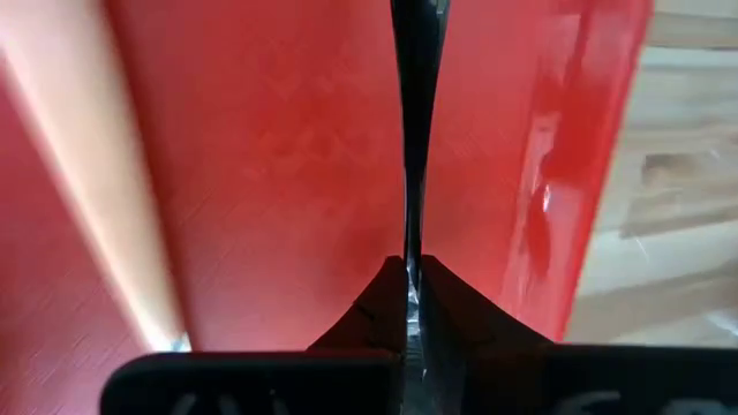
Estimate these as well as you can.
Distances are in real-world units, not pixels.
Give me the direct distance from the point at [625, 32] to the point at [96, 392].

approximately 220 millimetres

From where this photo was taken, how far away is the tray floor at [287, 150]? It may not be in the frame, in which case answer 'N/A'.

approximately 117 millimetres

